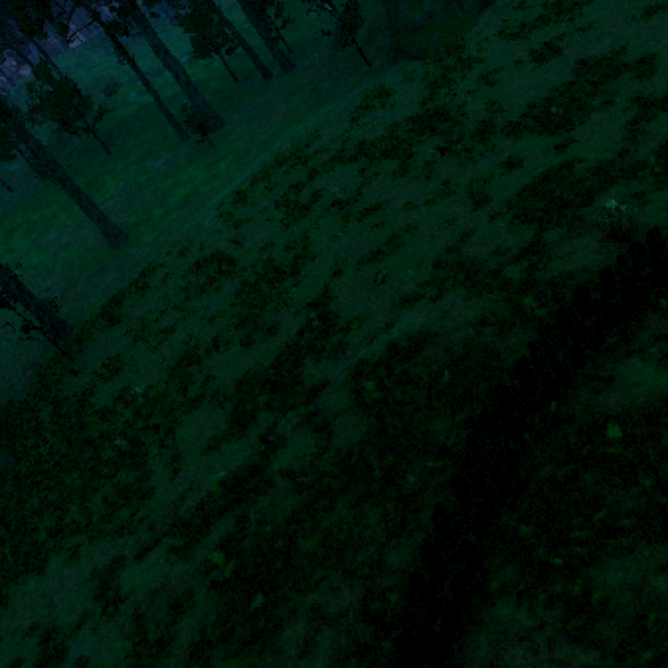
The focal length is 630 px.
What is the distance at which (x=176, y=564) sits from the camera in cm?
1263

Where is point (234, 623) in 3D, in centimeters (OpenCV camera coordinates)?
(-168, 486, 1001)

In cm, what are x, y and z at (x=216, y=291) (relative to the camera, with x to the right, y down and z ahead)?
(-503, -160, 2816)

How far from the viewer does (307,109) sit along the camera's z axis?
46968 millimetres

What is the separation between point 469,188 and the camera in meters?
21.9

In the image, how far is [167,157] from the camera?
56769 millimetres

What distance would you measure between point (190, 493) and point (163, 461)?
11.0 ft

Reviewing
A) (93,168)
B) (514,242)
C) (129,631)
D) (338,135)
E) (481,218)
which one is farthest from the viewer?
(93,168)

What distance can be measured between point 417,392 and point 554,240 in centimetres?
567

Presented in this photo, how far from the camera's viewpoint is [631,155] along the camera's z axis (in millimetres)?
17493

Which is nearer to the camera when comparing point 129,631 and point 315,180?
point 129,631

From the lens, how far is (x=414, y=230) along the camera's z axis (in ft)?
71.3

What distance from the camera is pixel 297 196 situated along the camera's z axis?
31404mm

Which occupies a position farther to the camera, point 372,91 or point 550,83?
point 372,91

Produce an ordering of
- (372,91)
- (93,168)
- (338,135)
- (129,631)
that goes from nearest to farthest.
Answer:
(129,631)
(338,135)
(372,91)
(93,168)

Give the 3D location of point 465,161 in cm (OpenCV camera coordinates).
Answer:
(475, -597, 2382)

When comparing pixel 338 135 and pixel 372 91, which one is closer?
pixel 338 135

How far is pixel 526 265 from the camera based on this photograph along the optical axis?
14.7m

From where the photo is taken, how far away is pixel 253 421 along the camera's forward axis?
1787 centimetres

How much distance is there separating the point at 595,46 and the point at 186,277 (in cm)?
2001

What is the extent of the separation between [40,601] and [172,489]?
197 inches

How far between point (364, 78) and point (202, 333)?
24.1 metres

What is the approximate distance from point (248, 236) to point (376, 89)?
480 inches
